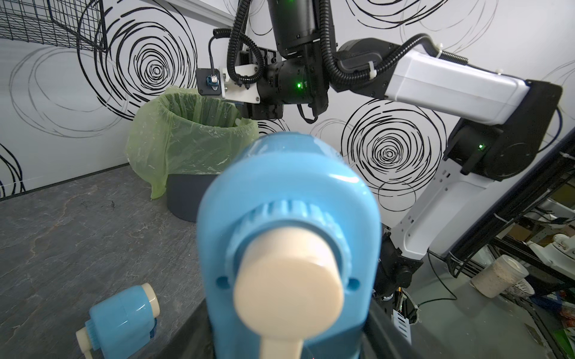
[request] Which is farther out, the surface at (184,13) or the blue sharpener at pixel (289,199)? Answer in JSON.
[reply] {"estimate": "surface at (184,13)"}
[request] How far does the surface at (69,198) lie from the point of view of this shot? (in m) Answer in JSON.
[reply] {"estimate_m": 0.444}
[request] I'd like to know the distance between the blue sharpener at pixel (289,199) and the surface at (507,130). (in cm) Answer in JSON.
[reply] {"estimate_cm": 39.0}
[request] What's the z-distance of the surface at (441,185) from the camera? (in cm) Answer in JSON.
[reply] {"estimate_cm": 36.5}
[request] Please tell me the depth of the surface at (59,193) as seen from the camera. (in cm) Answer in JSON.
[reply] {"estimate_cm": 44.7}
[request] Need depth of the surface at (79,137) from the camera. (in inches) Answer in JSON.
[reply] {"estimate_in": 19.4}
